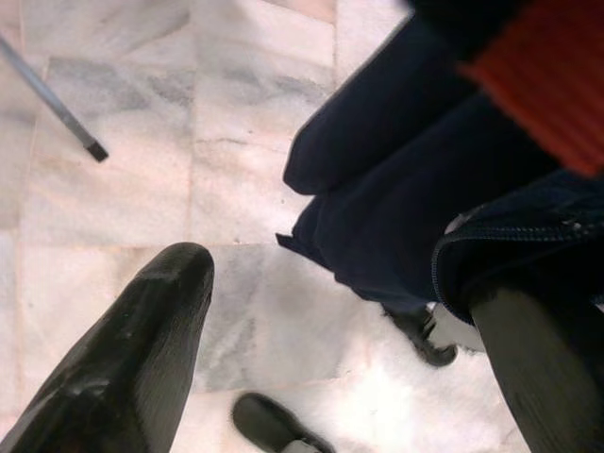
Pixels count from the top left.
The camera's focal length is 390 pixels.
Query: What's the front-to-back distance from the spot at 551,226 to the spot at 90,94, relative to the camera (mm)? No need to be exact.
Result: 644 millimetres
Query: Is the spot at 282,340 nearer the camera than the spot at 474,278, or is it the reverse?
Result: the spot at 474,278
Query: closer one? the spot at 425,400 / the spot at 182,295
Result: the spot at 182,295
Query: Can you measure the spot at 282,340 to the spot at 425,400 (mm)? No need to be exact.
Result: 282 millimetres
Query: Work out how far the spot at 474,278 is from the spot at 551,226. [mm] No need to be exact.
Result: 22 millimetres
